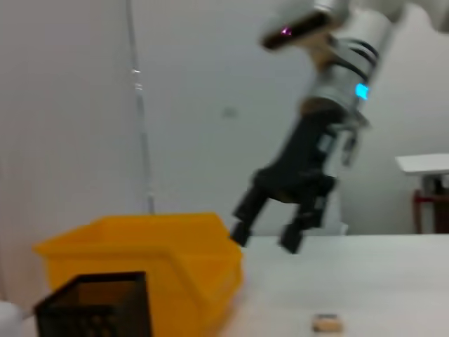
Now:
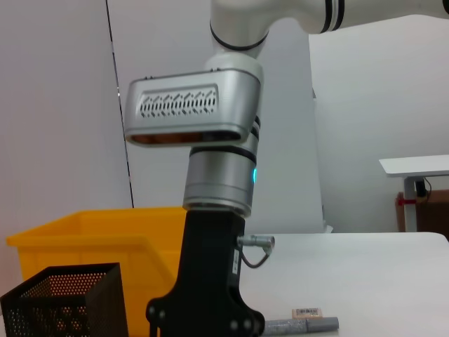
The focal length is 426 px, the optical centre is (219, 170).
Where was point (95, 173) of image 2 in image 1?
[115, 179]
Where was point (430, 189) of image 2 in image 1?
[446, 186]
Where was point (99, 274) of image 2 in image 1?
[128, 283]
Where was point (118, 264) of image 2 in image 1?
[144, 272]
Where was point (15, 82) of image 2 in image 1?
[39, 93]
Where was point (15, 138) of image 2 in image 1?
[40, 147]
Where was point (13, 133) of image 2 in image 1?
[37, 142]
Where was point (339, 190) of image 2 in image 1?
[355, 188]
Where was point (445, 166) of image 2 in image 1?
out of view
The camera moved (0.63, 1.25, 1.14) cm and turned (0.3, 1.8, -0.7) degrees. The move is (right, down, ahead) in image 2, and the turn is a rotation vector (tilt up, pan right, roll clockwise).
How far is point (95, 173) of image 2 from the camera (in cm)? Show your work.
In image 1: (115, 179)
Lens distortion: small
Without the rotation = (115, 179) rotated by (-0.3, -1.8, 0.7) degrees = (101, 180)
Shift in y = 180 - 173 = 7 px, too small to triangulate
Depth by eye ≈ 79.3 cm
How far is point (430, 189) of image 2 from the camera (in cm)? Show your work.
In image 1: (446, 186)
Lens distortion: small
Without the rotation = (446, 186) rotated by (-0.3, -1.8, 0.7) degrees = (429, 191)
Shift in y = 191 - 189 = 2 px, too small to triangulate
Depth by eye ≈ 207.0 cm
